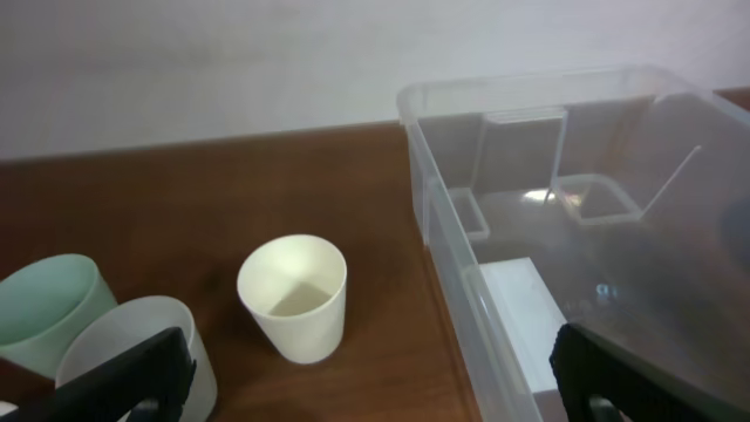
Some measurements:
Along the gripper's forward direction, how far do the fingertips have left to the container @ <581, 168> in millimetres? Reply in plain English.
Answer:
362 mm from the fingertips.
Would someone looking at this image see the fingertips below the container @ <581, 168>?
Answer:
Yes.
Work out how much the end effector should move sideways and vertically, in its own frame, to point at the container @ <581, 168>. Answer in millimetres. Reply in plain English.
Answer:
You'd move 246 mm right and 80 mm down.
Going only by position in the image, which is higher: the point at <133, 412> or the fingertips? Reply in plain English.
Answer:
The fingertips are higher in the image.
